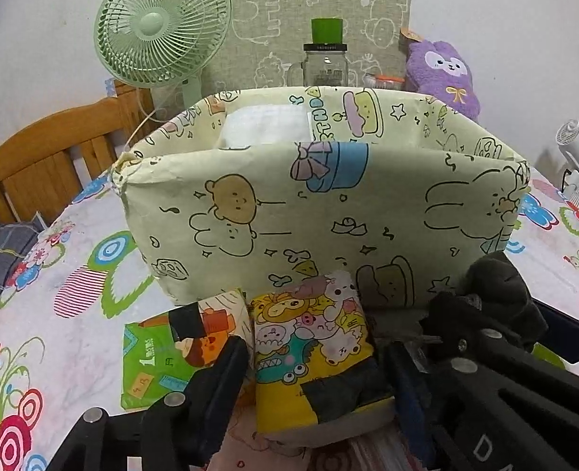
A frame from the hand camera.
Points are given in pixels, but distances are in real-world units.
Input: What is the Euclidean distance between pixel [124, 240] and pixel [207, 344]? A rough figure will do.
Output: around 7 inches
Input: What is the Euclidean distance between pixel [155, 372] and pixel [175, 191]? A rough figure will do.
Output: around 3 inches
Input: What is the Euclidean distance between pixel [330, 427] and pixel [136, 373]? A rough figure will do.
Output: around 4 inches
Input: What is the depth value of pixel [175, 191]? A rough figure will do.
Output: around 4 inches
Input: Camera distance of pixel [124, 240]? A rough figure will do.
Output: around 9 inches
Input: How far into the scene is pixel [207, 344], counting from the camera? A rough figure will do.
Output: around 5 inches
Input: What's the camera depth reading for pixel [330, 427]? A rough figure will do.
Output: around 3 inches
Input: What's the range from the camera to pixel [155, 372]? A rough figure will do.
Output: around 4 inches
